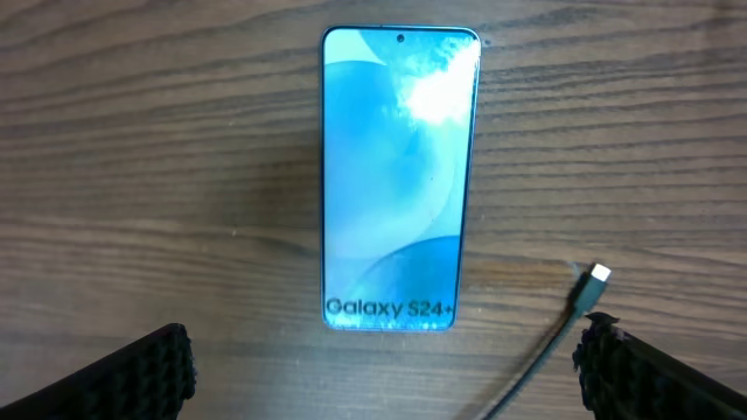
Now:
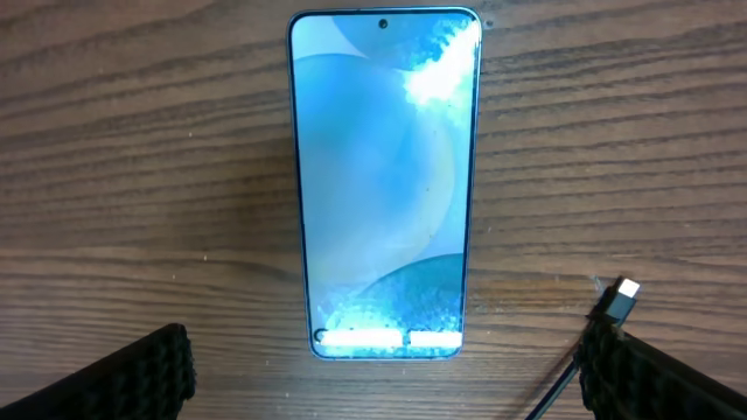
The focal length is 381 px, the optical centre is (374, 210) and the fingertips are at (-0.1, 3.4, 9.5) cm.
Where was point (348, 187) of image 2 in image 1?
[364, 174]
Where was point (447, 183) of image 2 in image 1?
[448, 175]
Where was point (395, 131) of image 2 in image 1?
[406, 128]
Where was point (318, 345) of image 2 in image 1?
[329, 316]
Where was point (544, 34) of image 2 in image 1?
[532, 53]
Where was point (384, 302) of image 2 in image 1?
[389, 278]
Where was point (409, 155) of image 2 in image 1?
[416, 150]
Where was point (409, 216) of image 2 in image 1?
[414, 201]
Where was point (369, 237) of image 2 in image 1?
[379, 219]
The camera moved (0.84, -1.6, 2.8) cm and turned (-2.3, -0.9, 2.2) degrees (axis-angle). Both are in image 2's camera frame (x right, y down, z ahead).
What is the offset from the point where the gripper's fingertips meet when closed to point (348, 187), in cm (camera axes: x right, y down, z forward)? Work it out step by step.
Same point in image 1: (364, 174)
Lens distortion: small
Corrected for the turn = (364, 174) rotated by (2.3, 0.9, -2.2) degrees = (368, 159)
Parallax in y = 159 - 187 = -28 px
Pixels from centre = 159 - 210 = -51 px
Depth = (focal length × move down - pixels from centre × move ahead) / parallax = (381 × (-1.6) - (-51) × 2.8) / (-28) = (-609.6 - (-142.8)) / (-28) = -466.8 / (-28) = 16.7 cm
Right of the camera = (x - centre x) × depth / focal length = (348 - 374) × 16.7 / 381 = -1.1 cm
Down from the camera = (y - centre y) × depth / focal length = (187 - 210) × 16.7 / 381 = -1.0 cm
From the fingertips = (right, down, depth) - fingertips = (-1.1, -1.0, 16.7) - (-0.1, 3.4, 9.5) = (-1.0, -4.4, 7.2) cm
Would the fingertips close on that exact spot? no
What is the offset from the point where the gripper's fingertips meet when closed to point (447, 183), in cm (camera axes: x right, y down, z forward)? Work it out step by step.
Same point in image 1: (448, 175)
Lens distortion: small
Corrected for the turn = (448, 175) rotated by (2.3, 0.9, -2.2) degrees = (453, 156)
Parallax in y = 156 - 183 = -27 px
Pixels from centre = 156 - 210 = -54 px
Depth = (focal length × move down - pixels from centre × move ahead) / parallax = (381 × (-1.6) - (-54) × 2.8) / (-27) = (-609.6 - (-151.2)) / (-27) = -458.4 / (-27) = 17.0 cm
Right of the camera = (x - centre x) × depth / focal length = (447 - 374) × 17.0 / 381 = 3.3 cm
Down from the camera = (y - centre y) × depth / focal length = (183 - 210) × 17.0 / 381 = -1.2 cm
From the fingertips = (right, down, depth) - fingertips = (3.3, -1.2, 17.0) - (-0.1, 3.4, 9.5) = (3.4, -4.6, 7.5) cm
Would the fingertips close on that exact spot? no
